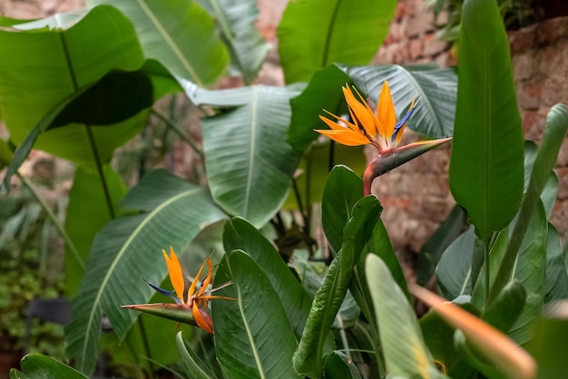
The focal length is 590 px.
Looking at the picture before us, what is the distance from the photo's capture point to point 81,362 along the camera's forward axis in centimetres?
112

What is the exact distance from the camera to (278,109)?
4.08 ft

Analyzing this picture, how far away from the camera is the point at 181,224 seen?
3.82 ft

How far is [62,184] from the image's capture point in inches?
112

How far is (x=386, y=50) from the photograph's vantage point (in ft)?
6.59

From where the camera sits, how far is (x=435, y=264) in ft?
4.38

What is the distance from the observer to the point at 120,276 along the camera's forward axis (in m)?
1.12

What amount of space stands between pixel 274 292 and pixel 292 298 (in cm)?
8

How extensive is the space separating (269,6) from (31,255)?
1.68 meters

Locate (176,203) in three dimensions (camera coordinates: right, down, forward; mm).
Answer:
(-227, 30, 1234)

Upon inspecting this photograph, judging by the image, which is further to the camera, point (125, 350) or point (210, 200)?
point (125, 350)

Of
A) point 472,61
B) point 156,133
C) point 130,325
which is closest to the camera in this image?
point 472,61

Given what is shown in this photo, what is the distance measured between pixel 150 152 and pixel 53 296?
770 millimetres

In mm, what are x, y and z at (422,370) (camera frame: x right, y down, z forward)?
(97, 127, 411)

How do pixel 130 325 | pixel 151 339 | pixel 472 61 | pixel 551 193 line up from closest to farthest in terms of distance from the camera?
pixel 472 61 < pixel 551 193 < pixel 130 325 < pixel 151 339

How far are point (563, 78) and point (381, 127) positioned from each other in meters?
0.79

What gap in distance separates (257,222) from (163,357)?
60 centimetres

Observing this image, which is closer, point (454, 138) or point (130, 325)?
point (454, 138)

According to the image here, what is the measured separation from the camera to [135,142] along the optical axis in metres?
2.66

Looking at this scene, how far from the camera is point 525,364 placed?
301 mm

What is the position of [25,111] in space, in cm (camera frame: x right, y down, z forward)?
(-59, -18, 134)

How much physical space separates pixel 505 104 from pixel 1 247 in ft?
7.70
